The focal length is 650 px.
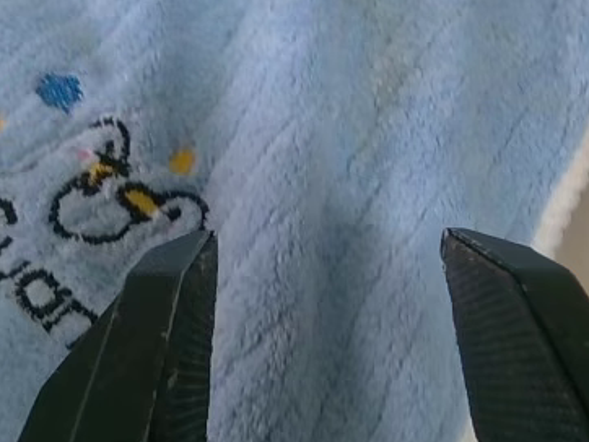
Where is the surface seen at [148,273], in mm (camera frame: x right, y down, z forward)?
(-19, 7, 83)

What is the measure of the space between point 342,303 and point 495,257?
0.045m

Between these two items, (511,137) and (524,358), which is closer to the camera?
(524,358)

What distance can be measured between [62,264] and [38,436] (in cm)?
6.7

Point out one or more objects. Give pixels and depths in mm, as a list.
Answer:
- dark printed motif [75, 225]: 128 mm

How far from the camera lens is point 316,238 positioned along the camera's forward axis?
12.9 cm

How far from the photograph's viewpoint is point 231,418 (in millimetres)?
107

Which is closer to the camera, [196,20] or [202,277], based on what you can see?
[202,277]

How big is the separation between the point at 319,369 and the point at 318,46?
74 mm

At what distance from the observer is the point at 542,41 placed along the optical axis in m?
0.176

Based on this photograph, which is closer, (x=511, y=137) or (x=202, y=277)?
(x=202, y=277)

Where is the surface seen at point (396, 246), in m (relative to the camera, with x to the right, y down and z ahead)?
(0.021, 0.005, 0.134)

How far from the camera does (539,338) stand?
0.230 ft

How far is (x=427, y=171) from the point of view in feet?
0.471

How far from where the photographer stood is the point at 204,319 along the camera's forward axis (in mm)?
96

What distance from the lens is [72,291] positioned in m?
0.122

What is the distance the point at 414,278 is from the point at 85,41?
9.3 cm

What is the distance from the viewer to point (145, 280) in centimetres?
8.0
